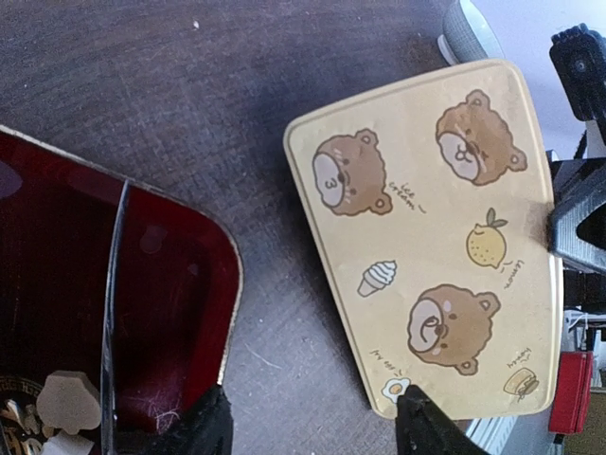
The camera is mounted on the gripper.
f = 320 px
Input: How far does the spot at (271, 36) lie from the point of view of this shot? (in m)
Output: 0.182 metres
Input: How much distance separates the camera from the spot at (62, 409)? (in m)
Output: 0.082 metres
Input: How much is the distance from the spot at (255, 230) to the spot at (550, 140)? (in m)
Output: 0.627 metres
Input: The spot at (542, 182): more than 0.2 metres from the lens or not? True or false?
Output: false
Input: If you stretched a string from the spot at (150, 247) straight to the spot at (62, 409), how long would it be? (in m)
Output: 0.078 metres
